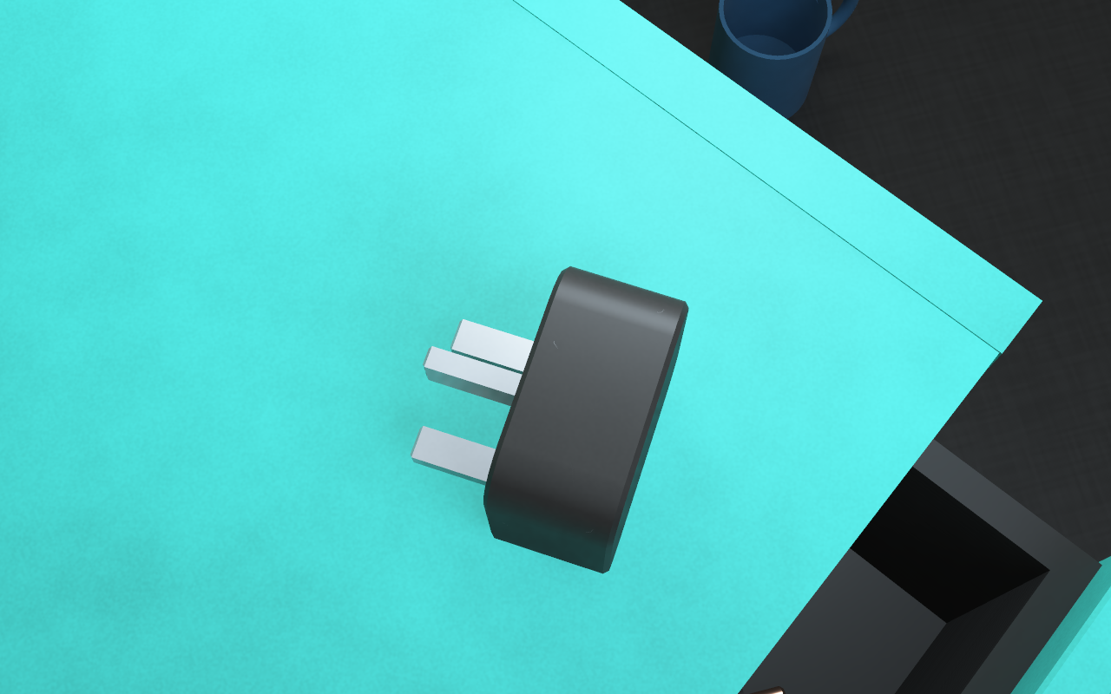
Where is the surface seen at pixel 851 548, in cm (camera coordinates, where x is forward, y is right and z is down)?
(40.3, 8.2, 5.6)

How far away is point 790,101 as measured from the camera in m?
1.01

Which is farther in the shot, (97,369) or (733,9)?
(733,9)

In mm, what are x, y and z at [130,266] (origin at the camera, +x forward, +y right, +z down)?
(295, -86, -16)

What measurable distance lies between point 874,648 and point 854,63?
2.401ft

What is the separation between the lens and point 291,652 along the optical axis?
27.0 cm

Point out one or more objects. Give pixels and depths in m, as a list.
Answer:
- charger [563,414]: 0.238 m

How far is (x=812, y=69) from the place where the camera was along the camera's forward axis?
3.256 ft

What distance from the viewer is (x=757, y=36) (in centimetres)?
105.8

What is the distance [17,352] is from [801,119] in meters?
0.82

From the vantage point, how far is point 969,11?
3.502ft

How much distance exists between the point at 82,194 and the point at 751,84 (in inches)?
29.08

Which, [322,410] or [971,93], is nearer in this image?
[322,410]

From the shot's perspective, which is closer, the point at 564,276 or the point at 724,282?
the point at 564,276

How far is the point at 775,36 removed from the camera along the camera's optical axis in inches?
41.57

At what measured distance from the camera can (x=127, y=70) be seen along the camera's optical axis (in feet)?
1.01

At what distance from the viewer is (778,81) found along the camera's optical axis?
0.98m

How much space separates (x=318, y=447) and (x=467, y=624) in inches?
1.78
